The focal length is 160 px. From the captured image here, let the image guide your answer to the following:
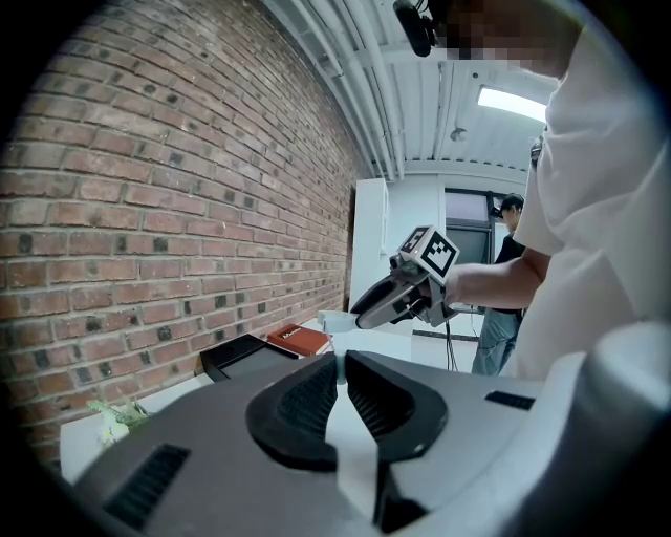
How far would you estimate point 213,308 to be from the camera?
0.426m

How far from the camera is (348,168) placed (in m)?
1.344

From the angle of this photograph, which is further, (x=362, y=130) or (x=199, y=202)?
(x=362, y=130)

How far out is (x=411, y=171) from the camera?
2255 millimetres

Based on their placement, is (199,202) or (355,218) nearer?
(199,202)

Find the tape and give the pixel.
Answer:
[339,370]

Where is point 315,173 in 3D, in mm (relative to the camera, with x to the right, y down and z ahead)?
(-137, -599, 870)

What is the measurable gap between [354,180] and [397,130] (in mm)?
717

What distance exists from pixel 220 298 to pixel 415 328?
2718 millimetres

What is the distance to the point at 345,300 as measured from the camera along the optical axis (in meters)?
1.533

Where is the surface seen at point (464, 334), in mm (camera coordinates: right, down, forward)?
(2136, 1052, 2123)

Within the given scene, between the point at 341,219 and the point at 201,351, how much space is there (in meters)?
1.236

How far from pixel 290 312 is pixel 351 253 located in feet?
3.228

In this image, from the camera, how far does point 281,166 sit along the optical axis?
0.625 meters

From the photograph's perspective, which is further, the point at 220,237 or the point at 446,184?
the point at 446,184

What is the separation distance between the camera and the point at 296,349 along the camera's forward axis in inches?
23.32

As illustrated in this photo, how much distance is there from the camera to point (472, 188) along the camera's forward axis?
7.030 ft

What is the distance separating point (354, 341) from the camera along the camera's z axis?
2.386 feet
